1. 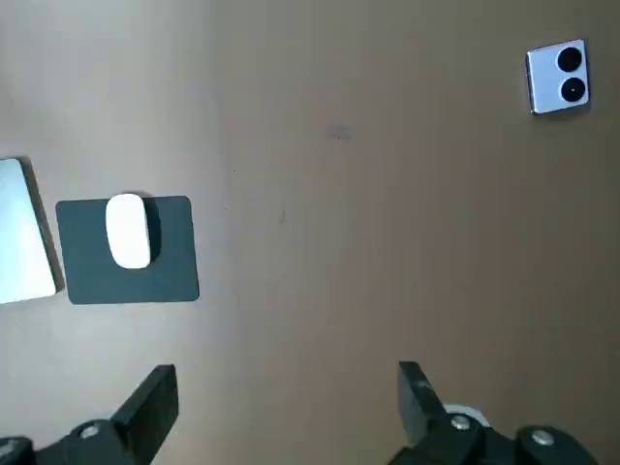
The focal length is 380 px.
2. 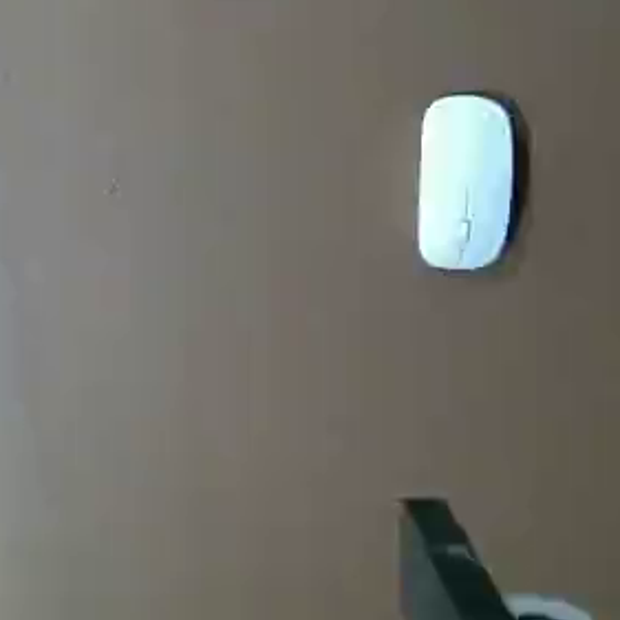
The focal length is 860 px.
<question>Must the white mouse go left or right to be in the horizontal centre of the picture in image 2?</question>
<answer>Left.</answer>
